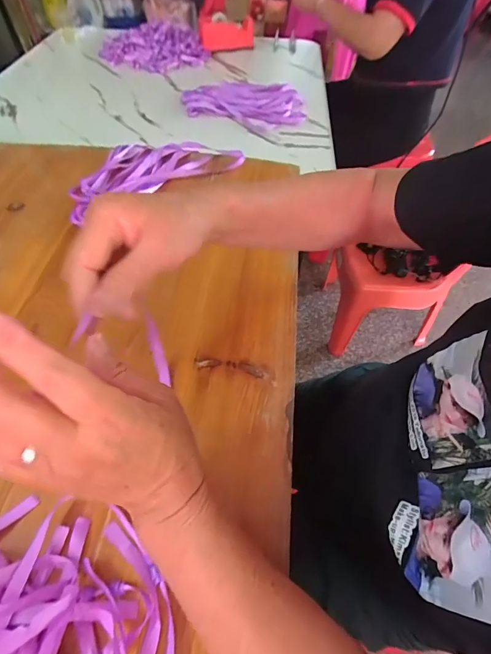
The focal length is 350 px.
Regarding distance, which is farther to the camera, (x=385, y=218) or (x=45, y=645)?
(x=385, y=218)

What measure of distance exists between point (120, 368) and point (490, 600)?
24.4cm

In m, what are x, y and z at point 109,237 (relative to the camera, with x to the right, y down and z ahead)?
(-0.087, -0.057, 0.225)

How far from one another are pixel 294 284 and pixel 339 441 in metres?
0.206

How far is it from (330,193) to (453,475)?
0.256m

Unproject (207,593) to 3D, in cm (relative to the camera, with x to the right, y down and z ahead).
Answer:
(-2.1, 15.2, 19.8)

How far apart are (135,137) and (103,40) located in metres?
0.568

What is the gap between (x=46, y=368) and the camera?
0.553 feet

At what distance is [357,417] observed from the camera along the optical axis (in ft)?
1.438

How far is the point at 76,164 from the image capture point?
53.5cm

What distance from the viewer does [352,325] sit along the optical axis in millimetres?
1095

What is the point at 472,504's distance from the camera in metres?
0.220

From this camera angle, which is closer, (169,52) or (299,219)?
(299,219)

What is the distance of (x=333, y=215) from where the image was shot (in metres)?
0.334

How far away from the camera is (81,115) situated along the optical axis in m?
0.777

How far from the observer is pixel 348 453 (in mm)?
434

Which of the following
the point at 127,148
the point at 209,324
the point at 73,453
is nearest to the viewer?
the point at 73,453

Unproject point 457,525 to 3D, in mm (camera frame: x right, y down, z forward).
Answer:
(134, 126, 220)

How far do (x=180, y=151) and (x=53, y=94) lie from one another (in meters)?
0.525

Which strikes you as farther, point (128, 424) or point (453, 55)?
point (453, 55)

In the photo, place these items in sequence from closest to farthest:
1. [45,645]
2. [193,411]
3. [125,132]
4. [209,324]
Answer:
[45,645] → [193,411] → [209,324] → [125,132]

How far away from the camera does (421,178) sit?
0.308 m

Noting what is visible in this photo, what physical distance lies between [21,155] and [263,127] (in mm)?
454
